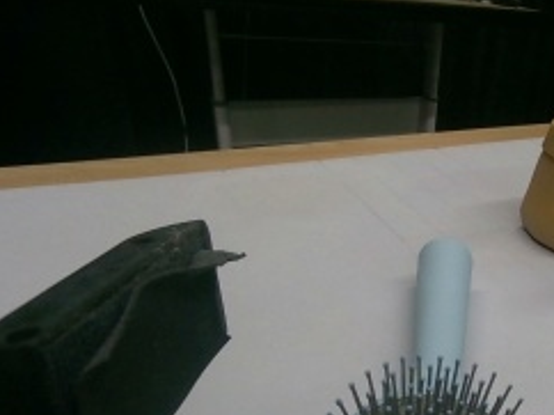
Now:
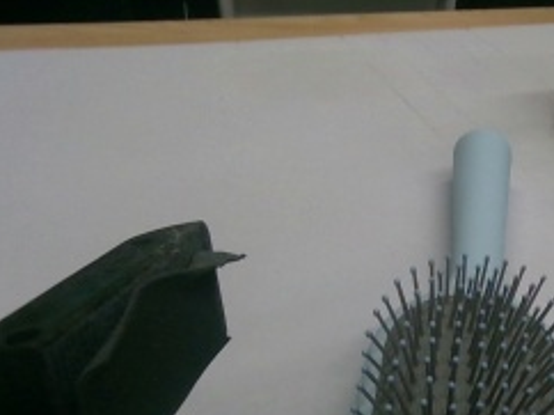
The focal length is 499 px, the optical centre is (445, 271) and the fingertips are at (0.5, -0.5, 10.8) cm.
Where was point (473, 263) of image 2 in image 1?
[426, 364]
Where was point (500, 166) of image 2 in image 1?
[461, 271]
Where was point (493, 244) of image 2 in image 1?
[454, 344]
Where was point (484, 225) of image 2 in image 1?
[445, 327]
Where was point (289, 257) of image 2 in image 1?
[254, 365]
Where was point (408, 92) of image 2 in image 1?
[379, 207]
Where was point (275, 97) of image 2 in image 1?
[255, 217]
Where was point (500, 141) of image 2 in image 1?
[460, 247]
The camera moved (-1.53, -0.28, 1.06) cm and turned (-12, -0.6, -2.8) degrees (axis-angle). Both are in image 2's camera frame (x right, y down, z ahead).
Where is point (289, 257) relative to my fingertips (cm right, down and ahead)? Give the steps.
Match in image 1: (254, 365)
Lens distortion: small
With the camera's turn undone = (254, 365) rotated by (12, 0.6, 2.8) degrees = (261, 250)
Disparity in x = 261 − 289 = -28 px
Pixels from centre = 261 − 445 = -184 px
Depth = (focal length × move right − pixels from centre × move ahead) ÷ disparity = (499 × (-1.53) − (-184) × 1.06) ÷ (-28) = (-763.47 − (-195.04)) ÷ (-28) = -568.43 ÷ (-28) = 20.3 cm
Right of the camera = (x − centre x) × depth ÷ focal length = (289 − 445) × 20.3 ÷ 499 = -6.3 cm
Down from the camera = (y − centre y) × depth ÷ focal length = (257 − 271) × 20.3 ÷ 499 = -0.6 cm
From the fingertips = (right, down, depth) − fingertips = (-6.3, -0.6, 20.3) − (0.5, -0.5, 10.8) = (-6.8, -0.1, 9.5) cm
Between the fingers? no
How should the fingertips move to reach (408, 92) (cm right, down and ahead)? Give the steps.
Match in image 1: (379, 207)
Lens distortion: small
With the camera's turn undone = (379, 207) rotated by (12, 0.6, 2.8) degrees = (387, 93)
Disparity in x = 387 − 408 = -21 px
Pixels from centre = 387 − 445 = -58 px
Depth = (focal length × move right − pixels from centre × move ahead) ÷ disparity = (499 × (-1.53) − (-58) × 1.06) ÷ (-21) = (-763.47 − (-61.48)) ÷ (-21) = -701.99 ÷ (-21) = 33.4 cm
Right of the camera = (x − centre x) × depth ÷ focal length = (408 − 445) × 33.4 ÷ 499 = -2.5 cm
Down from the camera = (y − centre y) × depth ÷ focal length = (92 − 271) × 33.4 ÷ 499 = -12.0 cm
From the fingertips = (right, down, depth) − fingertips = (-2.5, -12.0, 33.4) − (0.5, -0.5, 10.8) = (-3.0, -11.5, 22.6) cm
Between the fingers? no
